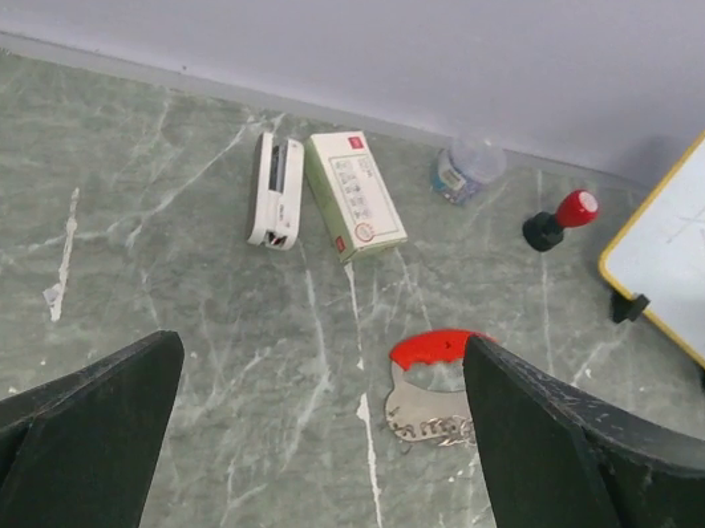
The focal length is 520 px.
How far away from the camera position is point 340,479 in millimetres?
375

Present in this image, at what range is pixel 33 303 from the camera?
0.338 m

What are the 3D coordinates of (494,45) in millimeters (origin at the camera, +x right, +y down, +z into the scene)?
(136, -210, 507)

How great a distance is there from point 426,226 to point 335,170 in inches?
4.78

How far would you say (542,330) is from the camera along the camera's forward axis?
52.8cm

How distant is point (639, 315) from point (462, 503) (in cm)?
34.4

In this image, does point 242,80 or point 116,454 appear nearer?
point 116,454

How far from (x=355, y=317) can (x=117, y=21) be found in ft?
1.043

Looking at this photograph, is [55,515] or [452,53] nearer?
[55,515]

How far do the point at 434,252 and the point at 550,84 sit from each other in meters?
0.230

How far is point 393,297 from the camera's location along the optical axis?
466 millimetres

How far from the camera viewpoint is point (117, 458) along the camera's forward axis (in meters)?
0.106

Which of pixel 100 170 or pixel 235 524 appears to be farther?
pixel 100 170

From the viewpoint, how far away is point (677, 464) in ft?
0.201

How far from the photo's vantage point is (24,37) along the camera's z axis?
1.382 feet

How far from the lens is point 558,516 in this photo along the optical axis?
0.270ft

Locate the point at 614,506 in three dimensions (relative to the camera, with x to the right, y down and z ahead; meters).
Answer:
(0.034, 0.031, 0.066)

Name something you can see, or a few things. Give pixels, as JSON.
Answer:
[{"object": "keyring", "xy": [432, 386]}]
